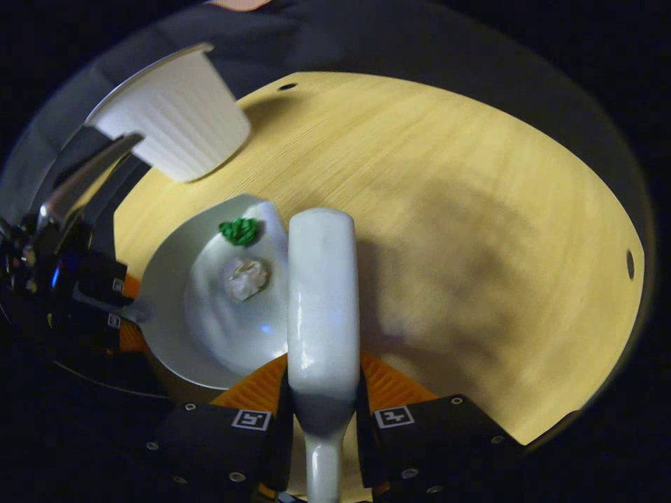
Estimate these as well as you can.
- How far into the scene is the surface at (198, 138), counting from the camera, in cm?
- 23.5 cm
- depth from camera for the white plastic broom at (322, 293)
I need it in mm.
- 107 mm
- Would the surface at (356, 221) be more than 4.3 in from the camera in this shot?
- yes
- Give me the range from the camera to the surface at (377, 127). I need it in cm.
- 27.0 cm
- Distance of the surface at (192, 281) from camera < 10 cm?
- no
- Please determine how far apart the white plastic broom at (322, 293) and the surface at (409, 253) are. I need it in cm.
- 12.2 cm
